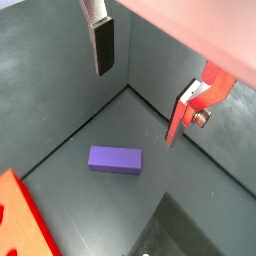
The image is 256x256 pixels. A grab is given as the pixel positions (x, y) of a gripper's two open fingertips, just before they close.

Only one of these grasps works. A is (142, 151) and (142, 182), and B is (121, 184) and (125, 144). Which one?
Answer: B

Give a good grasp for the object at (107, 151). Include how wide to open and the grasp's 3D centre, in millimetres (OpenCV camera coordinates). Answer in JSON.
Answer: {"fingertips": [[114, 187], [116, 140]], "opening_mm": 79, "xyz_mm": [-19, 50, 311]}

